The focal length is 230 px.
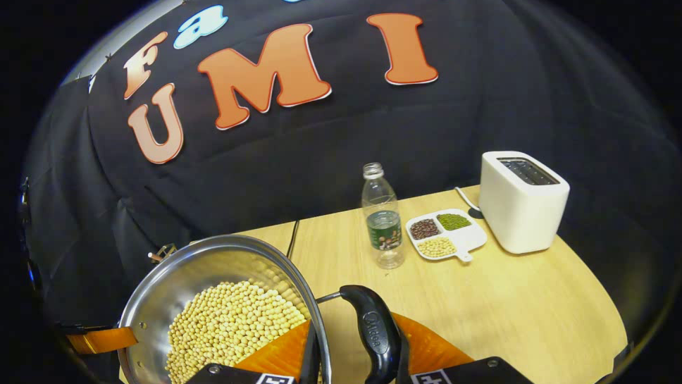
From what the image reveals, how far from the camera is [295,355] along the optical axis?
80 mm

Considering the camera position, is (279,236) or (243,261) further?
(279,236)

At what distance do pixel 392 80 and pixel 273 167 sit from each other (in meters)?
0.441

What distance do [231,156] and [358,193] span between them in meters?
0.412

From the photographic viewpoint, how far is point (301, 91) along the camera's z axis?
21.74 inches

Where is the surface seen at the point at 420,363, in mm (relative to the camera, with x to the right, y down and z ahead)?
(34, 82, 66)

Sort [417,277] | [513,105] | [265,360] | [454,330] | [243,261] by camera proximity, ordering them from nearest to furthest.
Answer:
[265,360]
[243,261]
[454,330]
[417,277]
[513,105]

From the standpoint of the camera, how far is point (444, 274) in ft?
1.159

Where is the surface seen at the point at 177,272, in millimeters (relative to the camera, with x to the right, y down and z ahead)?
(-198, 100, 201)

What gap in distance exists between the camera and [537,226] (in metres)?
0.283

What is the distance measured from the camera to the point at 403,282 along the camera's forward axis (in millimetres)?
364

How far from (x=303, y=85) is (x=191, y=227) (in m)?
0.691

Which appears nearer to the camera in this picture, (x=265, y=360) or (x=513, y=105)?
(x=265, y=360)

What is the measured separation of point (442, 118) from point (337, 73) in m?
0.331

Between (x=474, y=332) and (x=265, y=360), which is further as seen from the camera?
(x=474, y=332)

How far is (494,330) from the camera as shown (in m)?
0.214

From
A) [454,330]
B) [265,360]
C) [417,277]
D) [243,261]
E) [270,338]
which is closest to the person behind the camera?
[265,360]

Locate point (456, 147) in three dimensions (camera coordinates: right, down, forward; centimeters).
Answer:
(35.6, -16.7, 62.8)

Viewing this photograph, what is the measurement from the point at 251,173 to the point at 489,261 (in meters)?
0.666

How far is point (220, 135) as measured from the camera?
588 millimetres

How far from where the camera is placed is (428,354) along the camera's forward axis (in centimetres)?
7.2

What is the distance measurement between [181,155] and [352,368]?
0.786m

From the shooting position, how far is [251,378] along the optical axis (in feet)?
0.169
